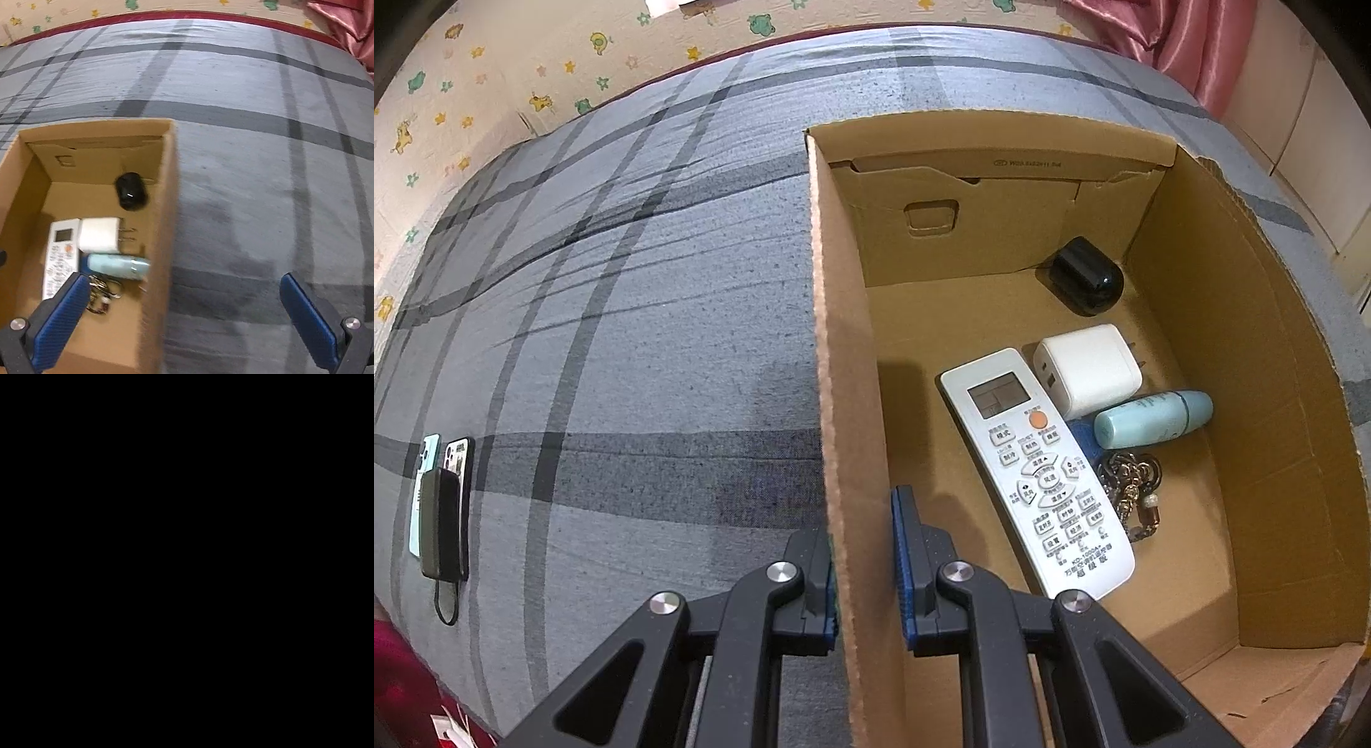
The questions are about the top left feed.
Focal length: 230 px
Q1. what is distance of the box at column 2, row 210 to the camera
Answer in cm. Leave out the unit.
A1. 21.7

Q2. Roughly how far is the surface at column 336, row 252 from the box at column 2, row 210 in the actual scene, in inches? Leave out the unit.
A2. 17.1

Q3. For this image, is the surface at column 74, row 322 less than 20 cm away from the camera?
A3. yes

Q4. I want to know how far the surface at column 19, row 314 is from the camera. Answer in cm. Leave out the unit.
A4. 21.8

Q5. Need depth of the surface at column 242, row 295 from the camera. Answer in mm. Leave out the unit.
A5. 237

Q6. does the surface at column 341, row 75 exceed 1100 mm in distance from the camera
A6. no

